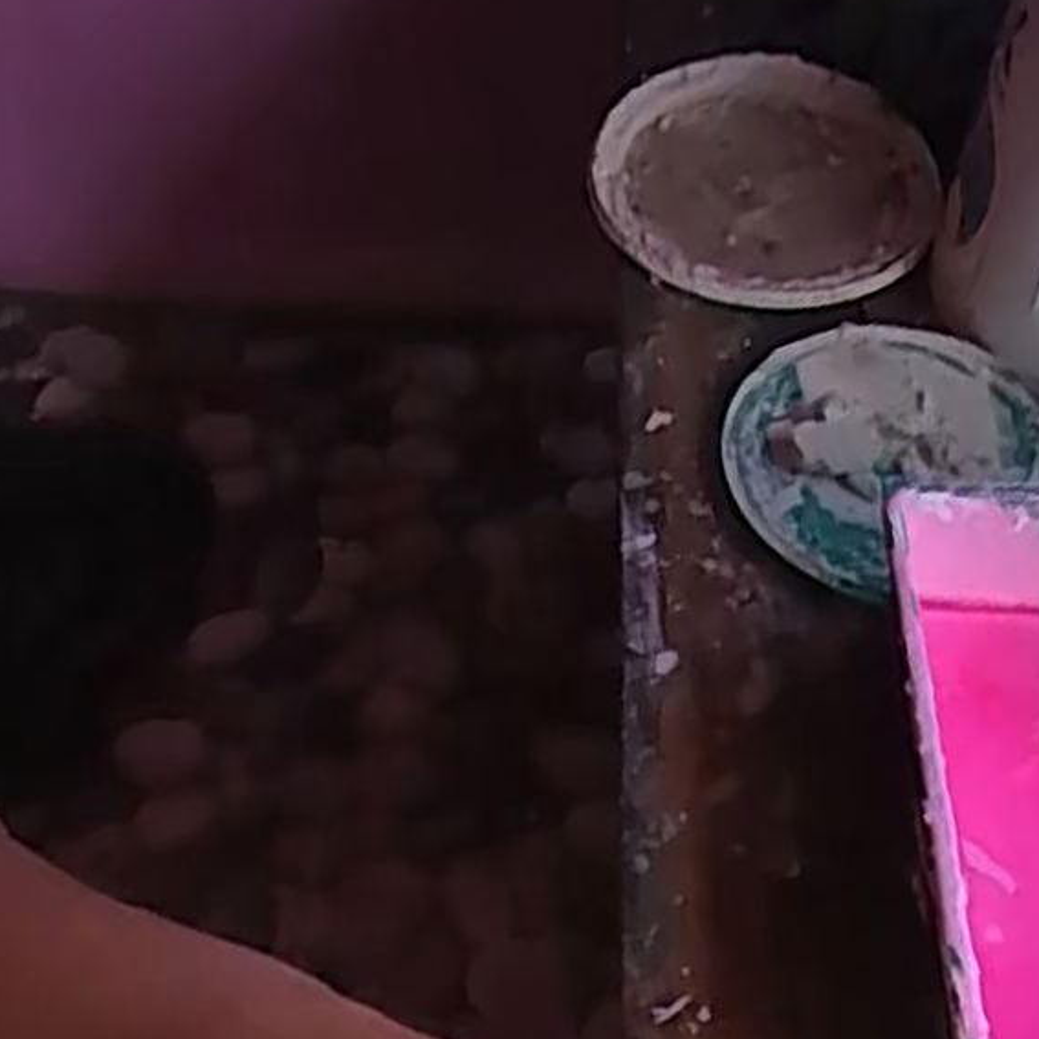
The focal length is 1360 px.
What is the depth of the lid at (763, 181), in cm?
70.0
